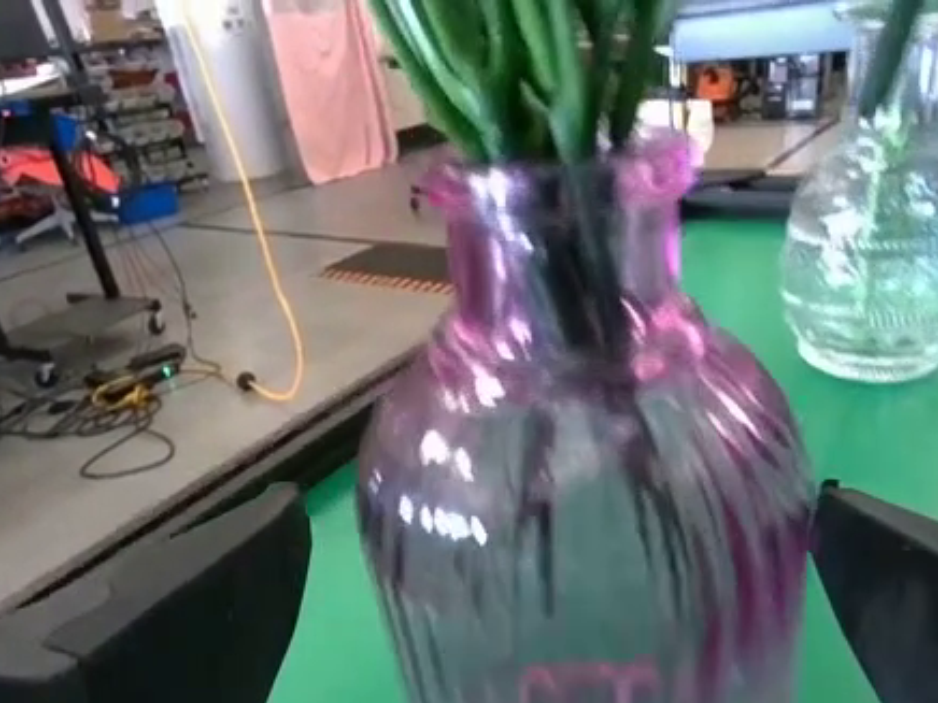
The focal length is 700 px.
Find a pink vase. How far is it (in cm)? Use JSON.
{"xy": [586, 484], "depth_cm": 7.7}
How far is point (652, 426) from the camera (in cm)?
7.8
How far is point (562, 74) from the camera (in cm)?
6.6
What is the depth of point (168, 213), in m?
4.871
